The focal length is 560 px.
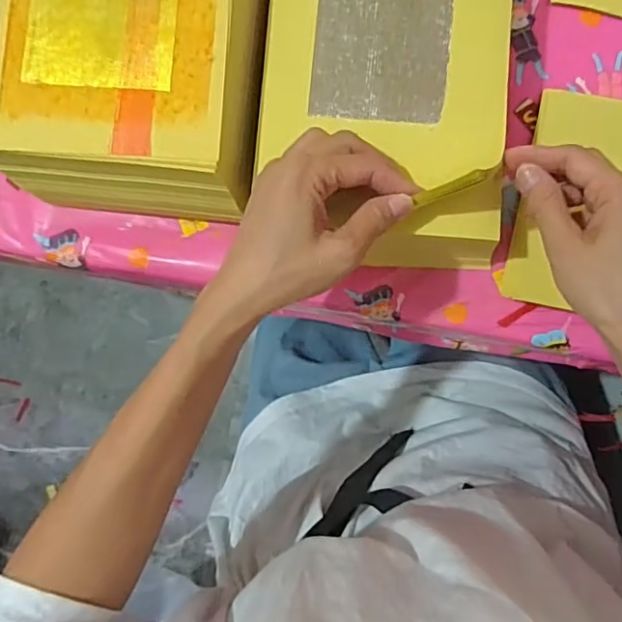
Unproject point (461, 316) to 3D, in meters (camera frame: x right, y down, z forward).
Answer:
(0.117, 0.003, 0.419)

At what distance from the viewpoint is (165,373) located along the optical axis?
0.325m

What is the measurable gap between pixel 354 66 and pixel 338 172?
10.5cm

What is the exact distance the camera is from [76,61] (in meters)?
0.370

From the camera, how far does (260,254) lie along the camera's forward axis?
312mm

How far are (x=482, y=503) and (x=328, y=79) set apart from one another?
0.309 metres

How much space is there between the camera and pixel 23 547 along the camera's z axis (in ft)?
1.105

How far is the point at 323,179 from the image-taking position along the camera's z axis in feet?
1.017

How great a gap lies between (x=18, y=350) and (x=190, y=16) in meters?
1.140

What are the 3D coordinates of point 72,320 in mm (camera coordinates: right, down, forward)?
(-493, 15, 1315)

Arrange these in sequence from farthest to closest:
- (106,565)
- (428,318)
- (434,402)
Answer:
(434,402)
(428,318)
(106,565)

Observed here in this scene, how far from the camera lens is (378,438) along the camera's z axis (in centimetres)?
54.7

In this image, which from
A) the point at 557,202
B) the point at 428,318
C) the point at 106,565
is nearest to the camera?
the point at 557,202

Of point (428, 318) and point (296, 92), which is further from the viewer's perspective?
point (428, 318)

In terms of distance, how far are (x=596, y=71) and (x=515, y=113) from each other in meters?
0.073

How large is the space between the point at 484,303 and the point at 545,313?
0.046 metres

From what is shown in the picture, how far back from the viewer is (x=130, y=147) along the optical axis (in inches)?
14.20

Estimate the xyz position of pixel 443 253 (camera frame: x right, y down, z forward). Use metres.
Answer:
(0.102, -0.044, 0.410)

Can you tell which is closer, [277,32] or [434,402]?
[277,32]

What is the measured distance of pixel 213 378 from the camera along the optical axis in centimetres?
33.6

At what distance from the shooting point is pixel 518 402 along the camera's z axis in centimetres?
54.4

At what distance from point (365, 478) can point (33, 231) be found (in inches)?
12.99

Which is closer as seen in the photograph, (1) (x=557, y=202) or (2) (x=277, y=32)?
(1) (x=557, y=202)
